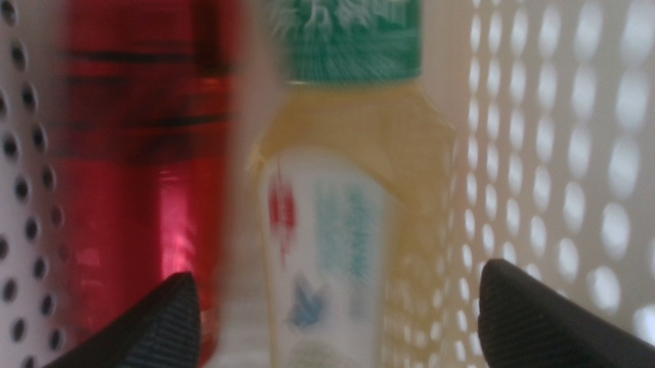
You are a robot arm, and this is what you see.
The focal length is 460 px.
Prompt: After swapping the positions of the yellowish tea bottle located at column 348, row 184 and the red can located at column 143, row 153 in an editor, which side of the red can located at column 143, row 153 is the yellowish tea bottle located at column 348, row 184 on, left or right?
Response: left

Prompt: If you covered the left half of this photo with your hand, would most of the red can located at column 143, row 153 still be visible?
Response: no

